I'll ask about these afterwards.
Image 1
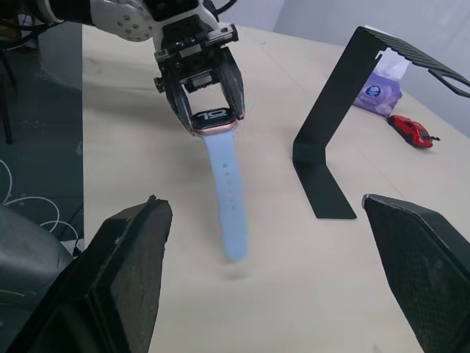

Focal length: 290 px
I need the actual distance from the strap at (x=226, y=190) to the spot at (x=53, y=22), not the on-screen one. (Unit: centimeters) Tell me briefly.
It's about 27.4 centimeters.

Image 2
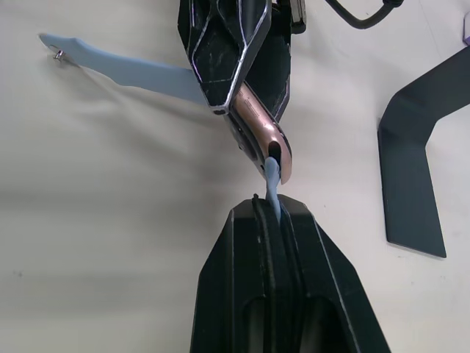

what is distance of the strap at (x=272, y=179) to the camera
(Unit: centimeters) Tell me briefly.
It's roughly 8.3 centimeters from the lens.

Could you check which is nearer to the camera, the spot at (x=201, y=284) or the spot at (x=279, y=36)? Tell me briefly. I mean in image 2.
That would be the spot at (x=201, y=284).

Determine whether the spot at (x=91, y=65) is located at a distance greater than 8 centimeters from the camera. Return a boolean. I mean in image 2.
true

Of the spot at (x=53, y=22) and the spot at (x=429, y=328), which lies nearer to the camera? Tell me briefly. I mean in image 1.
Closer: the spot at (x=429, y=328)

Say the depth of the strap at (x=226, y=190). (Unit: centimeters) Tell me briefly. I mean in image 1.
Maybe 22.6 centimeters.

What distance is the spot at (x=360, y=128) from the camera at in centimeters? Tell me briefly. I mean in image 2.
Approximately 22.4 centimeters.

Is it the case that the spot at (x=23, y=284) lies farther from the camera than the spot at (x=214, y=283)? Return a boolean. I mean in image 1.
true

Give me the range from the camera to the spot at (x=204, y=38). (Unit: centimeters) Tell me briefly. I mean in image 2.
Roughly 8.2 centimeters from the viewpoint.

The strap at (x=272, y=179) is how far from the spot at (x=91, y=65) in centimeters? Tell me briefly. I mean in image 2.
I'd say 10.0 centimeters.

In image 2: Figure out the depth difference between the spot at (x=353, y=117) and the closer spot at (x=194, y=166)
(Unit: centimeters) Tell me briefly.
8.2 centimeters, approximately.

